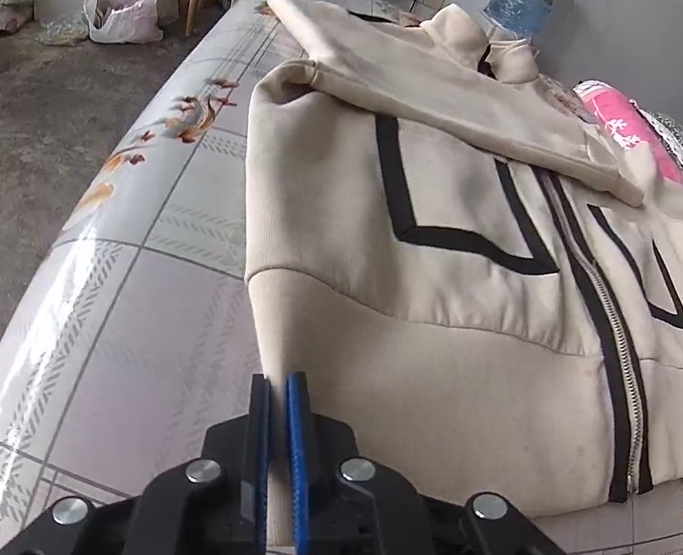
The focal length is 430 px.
(1) Can you tell how far pixel (x=271, y=50) is from the camera (m)? Answer in a sentence.
Solution: Along the camera's viewing axis, pixel (x=271, y=50) is 0.320 meters out.
(2) Need depth of pixel (x=225, y=469) from the camera. I need it in m. Answer in a sentence.
Solution: Measured from the camera, pixel (x=225, y=469) is 0.078 meters away.
(3) Using depth, how far is pixel (x=225, y=469) from the jacket near (x=443, y=271) (m)? Answer in a sentence.
Solution: The distance from pixel (x=225, y=469) to the jacket near (x=443, y=271) is 0.156 meters.
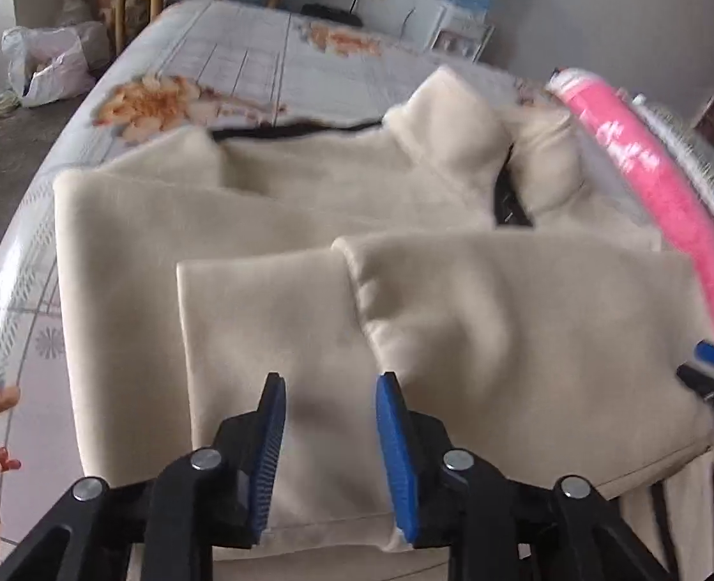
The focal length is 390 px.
(4) Can you tell how far the floral-sheeted bed near (x=223, y=61) is from the camera (m)? Answer in a sentence.
Solution: Along the camera's viewing axis, the floral-sheeted bed near (x=223, y=61) is 0.281 meters out.
(5) Need depth of pixel (x=450, y=535) from the camera. I need it in m. Answer in a sentence.
Solution: Measured from the camera, pixel (x=450, y=535) is 0.063 meters away.
(6) Using depth, how far is the floral-sheeted bed near (x=223, y=61) from pixel (x=369, y=74) (m)? Answer in a sentence.
Solution: The distance from the floral-sheeted bed near (x=223, y=61) to pixel (x=369, y=74) is 0.139 meters.
